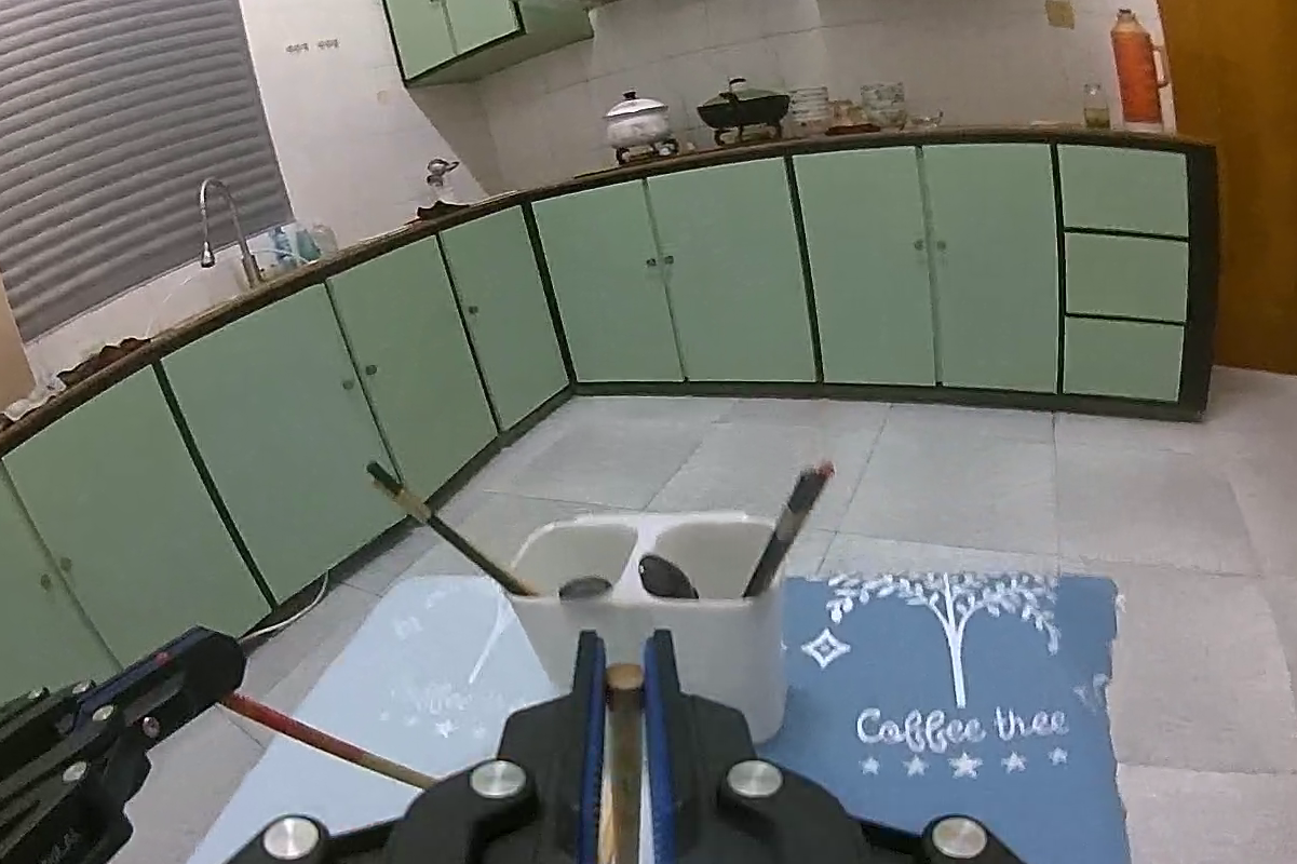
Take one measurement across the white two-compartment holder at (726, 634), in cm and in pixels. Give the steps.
Actual span ≈ 14.0 cm
Opposite edges: (525, 630), (781, 627)
Span in pixels = √((781 - 525)² + (630 - 627)²) = 256 px
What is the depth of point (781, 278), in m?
1.839
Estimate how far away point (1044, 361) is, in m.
1.532
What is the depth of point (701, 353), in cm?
212.5
